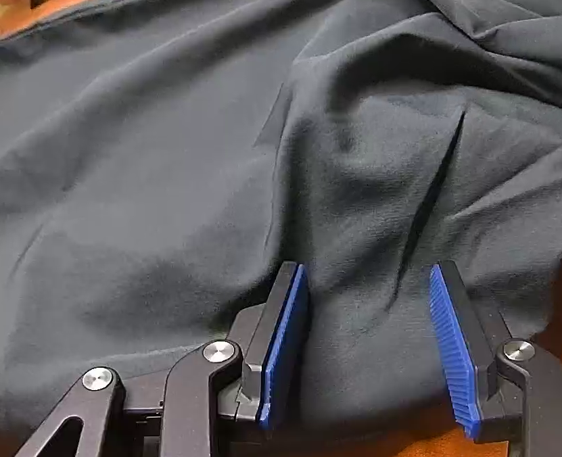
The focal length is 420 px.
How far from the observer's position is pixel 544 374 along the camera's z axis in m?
0.063

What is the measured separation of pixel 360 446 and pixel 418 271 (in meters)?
0.055

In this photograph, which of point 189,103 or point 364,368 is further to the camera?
point 189,103

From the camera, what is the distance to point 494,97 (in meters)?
0.124

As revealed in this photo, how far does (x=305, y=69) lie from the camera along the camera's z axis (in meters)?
0.135

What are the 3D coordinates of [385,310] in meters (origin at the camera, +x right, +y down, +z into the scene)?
(0.028, 0.023, 0.111)

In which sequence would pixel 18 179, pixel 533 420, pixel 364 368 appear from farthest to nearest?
pixel 18 179, pixel 364 368, pixel 533 420

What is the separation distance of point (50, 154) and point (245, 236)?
0.095 m

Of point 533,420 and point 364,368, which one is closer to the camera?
point 533,420

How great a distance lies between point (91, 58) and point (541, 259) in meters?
0.213

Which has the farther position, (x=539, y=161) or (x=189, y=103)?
(x=189, y=103)

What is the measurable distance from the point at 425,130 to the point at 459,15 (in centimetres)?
6.7

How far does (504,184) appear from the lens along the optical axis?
108 millimetres

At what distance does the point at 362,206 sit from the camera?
0.116 metres

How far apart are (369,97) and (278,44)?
6.6 centimetres

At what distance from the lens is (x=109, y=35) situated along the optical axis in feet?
0.626

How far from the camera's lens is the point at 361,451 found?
0.105m

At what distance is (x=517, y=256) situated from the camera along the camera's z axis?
100mm

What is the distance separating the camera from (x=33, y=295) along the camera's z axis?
118 mm

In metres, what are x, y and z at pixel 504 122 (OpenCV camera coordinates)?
(0.068, -0.032, 0.110)

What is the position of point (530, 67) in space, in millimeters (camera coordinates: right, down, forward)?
(91, -58, 123)

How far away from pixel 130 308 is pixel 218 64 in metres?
0.111

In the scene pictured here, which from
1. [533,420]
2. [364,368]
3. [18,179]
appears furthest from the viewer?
[18,179]
